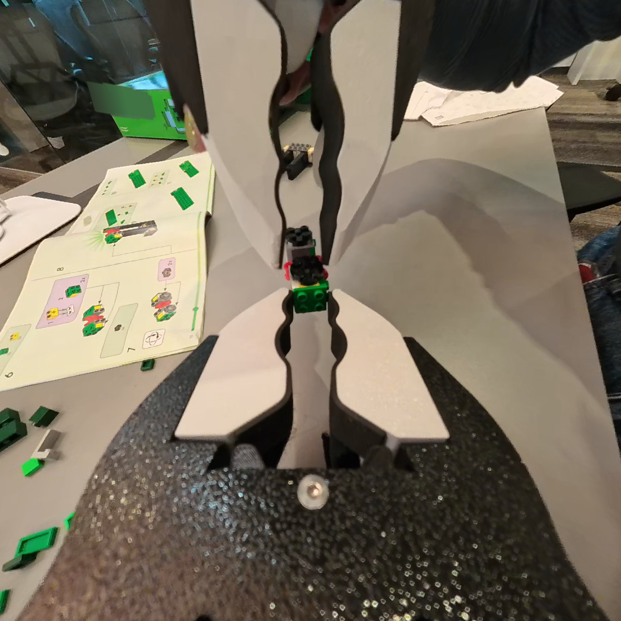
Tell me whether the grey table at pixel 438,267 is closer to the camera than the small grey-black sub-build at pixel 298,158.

Yes.

